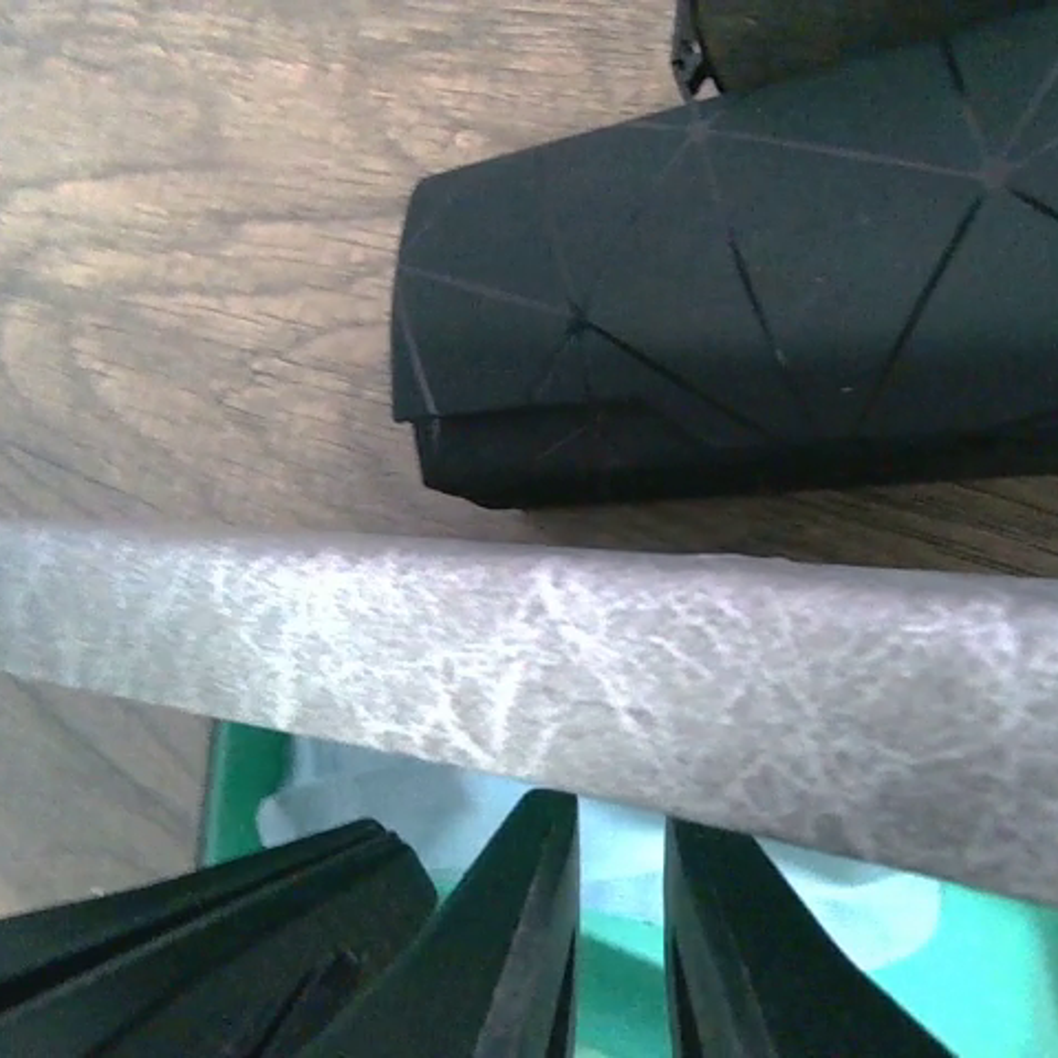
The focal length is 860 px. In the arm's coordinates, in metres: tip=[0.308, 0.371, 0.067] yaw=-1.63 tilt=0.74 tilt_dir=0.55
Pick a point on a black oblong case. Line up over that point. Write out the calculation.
Black oblong case: at (1010, 247)
Spot straight below the gripper: (766, 783)
Offset right in the image: about 0.042 m
Offset up in the image: about 0.066 m
Image right, in the arm's axes = (cos(yaw), sin(yaw)) = (cos(-1.63), sin(-1.63)) = (-0.059, -0.998)
Image up, in the arm's axes = (-sin(yaw), cos(yaw)) = (0.998, -0.059)
Move = offset right * image right + offset up * image up = 0.042 * (-0.059, -0.998) + 0.066 * (0.998, -0.059) = (0.063, -0.046) m
Target = tip + move = (0.308, 0.371) + (0.063, -0.046) = (0.371, 0.325) m
Distance to move = sqrt(0.063^2 + (-0.046)^2) = 0.078 m
Lined up before moving (within 0.02 m)? 0.078 >= 0.02, so no
